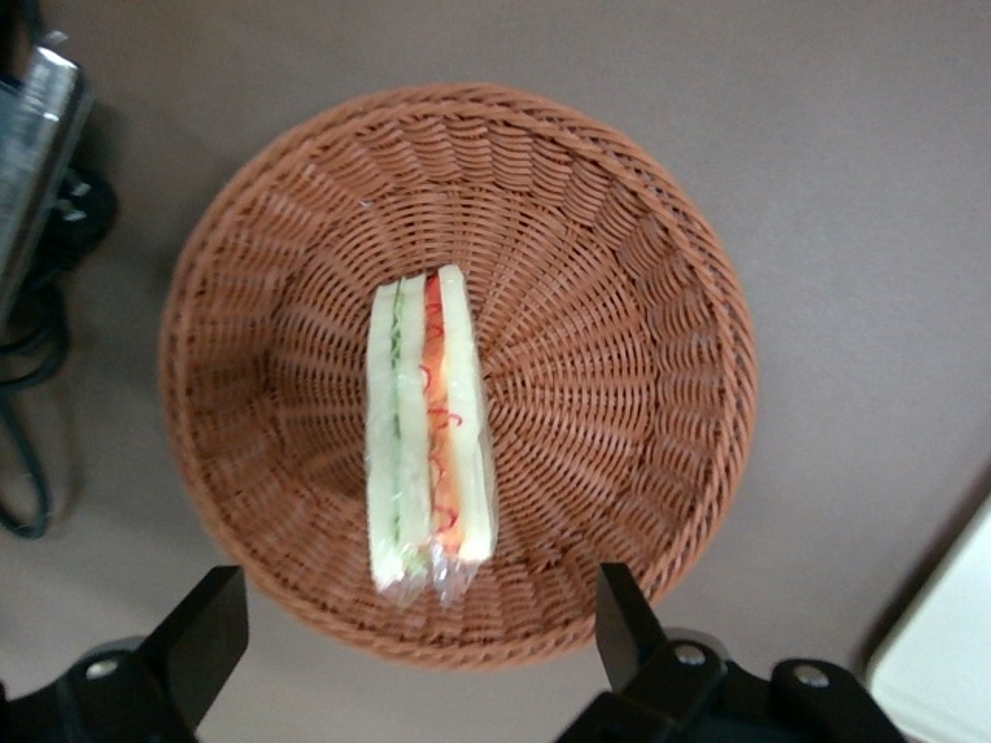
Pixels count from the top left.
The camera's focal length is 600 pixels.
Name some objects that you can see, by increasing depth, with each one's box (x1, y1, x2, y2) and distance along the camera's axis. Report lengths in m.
- wrapped sandwich: [365, 265, 497, 604], 0.241 m
- brown wicker basket: [161, 85, 756, 667], 0.323 m

